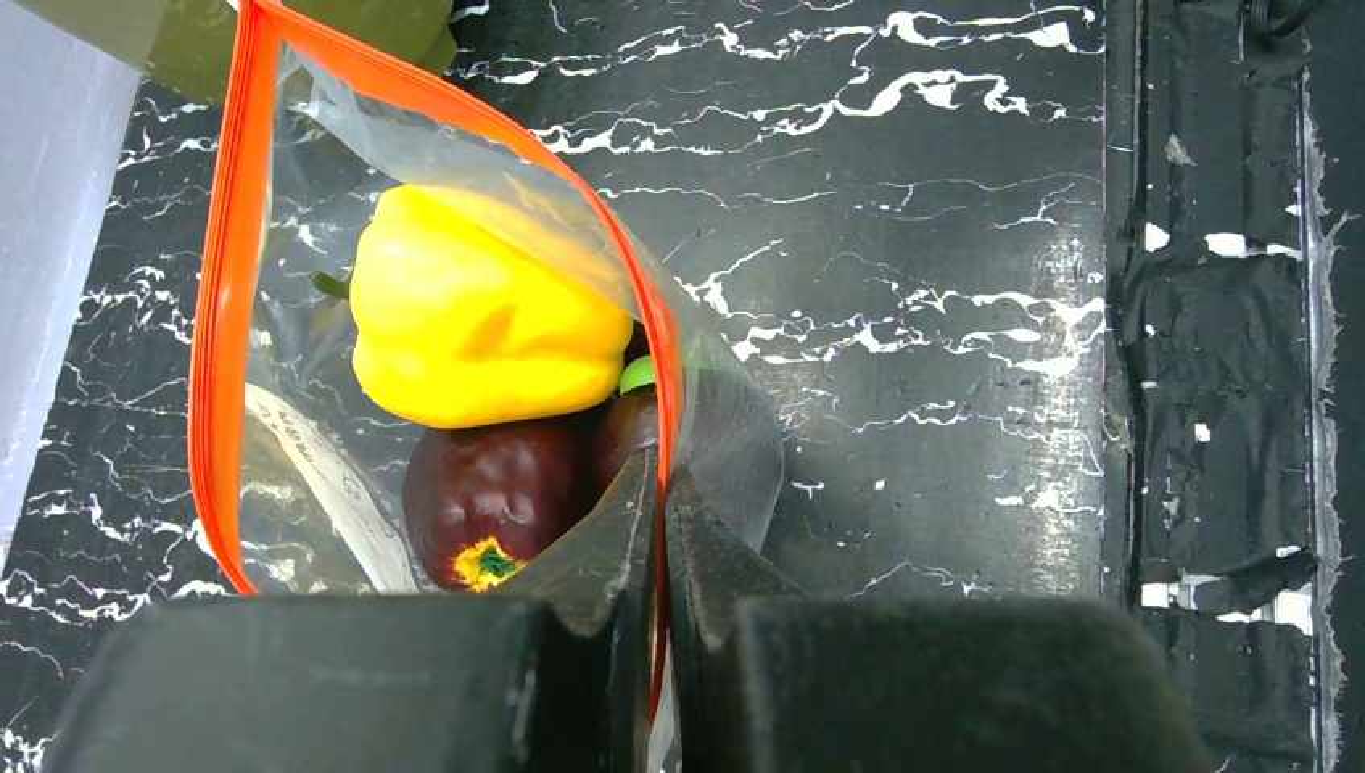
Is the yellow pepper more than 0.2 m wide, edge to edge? No.
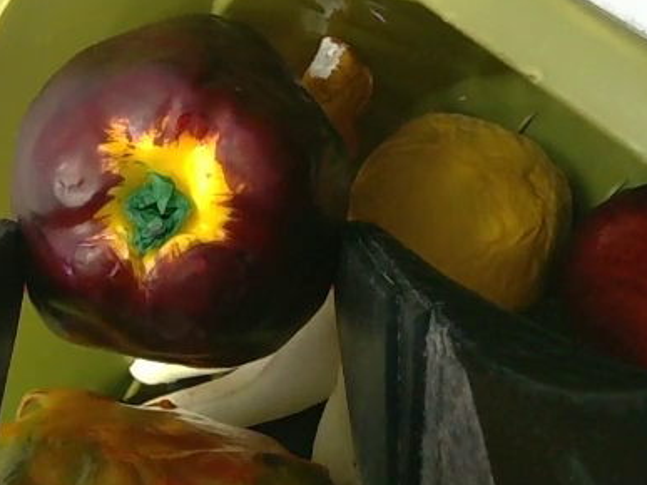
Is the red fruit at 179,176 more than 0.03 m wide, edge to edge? Yes.
